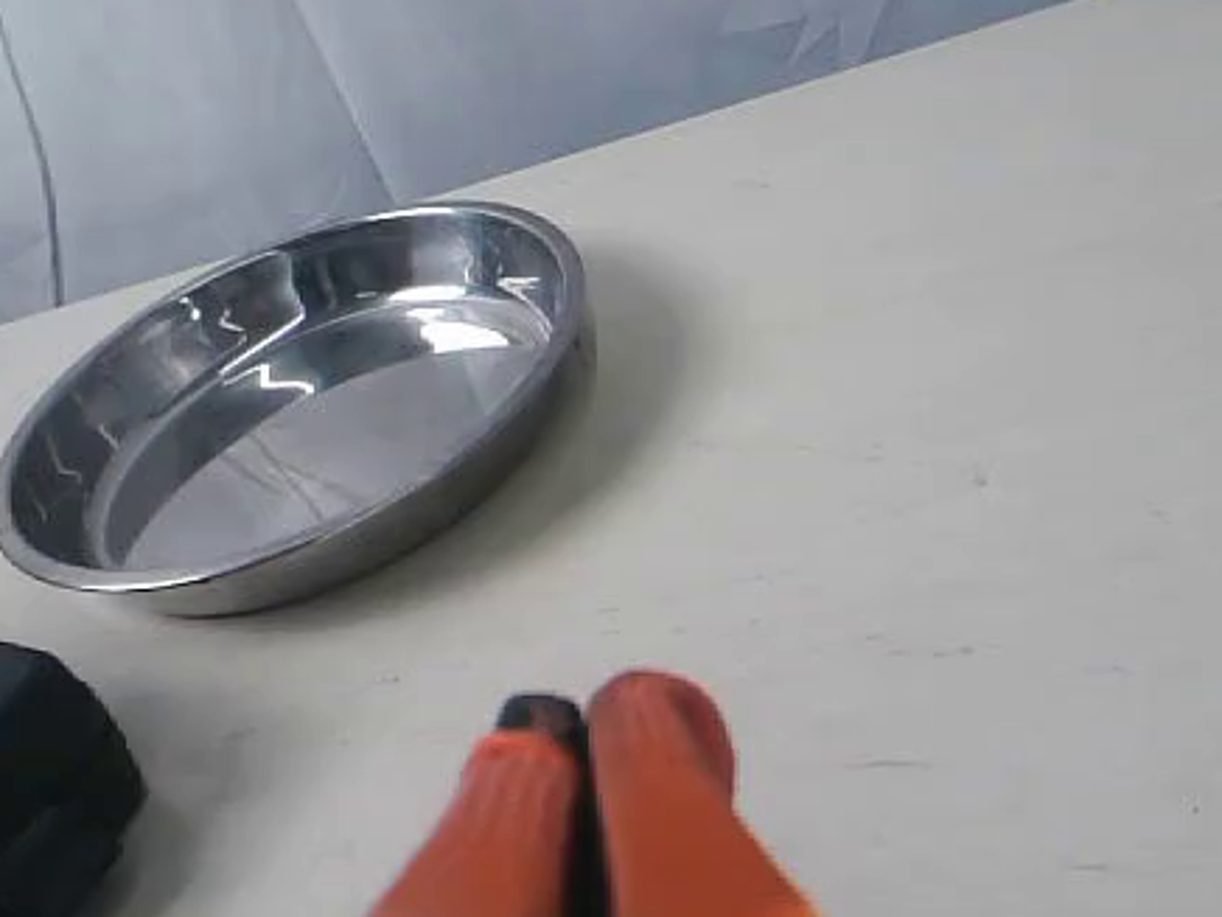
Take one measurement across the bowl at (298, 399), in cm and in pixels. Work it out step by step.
Actual size: about 21.7 cm
Edges: (1, 548), (585, 289)
Size in the image = sqrt((585 - 1)^2 + (548 - 289)^2) = 639 px
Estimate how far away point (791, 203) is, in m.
0.58
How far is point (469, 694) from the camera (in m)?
0.41
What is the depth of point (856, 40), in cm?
73.3
